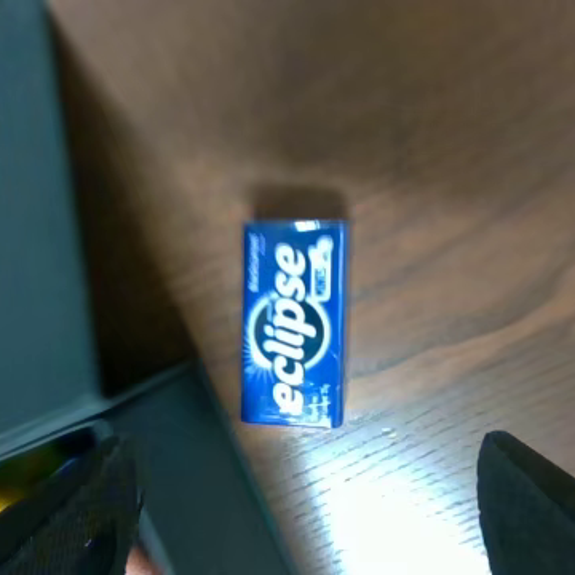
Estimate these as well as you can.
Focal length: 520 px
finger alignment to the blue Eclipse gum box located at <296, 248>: Left 0.2 centimetres, then up 0.4 centimetres
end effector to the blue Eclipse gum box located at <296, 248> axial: 10.7 centimetres
